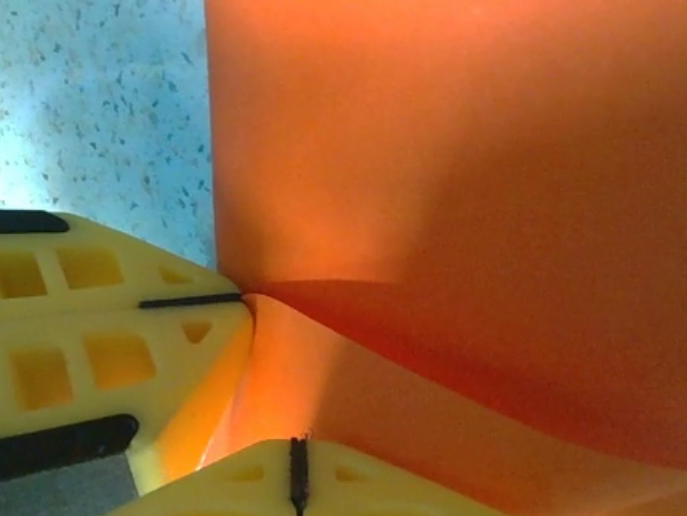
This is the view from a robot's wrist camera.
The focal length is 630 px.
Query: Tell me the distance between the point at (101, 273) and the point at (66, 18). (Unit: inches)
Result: 2.8in.
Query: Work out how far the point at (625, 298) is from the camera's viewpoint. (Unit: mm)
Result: 76mm.
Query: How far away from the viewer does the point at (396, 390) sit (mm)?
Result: 99mm.
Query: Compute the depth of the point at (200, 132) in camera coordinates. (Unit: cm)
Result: 12.0cm.
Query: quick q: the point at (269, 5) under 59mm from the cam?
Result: No.
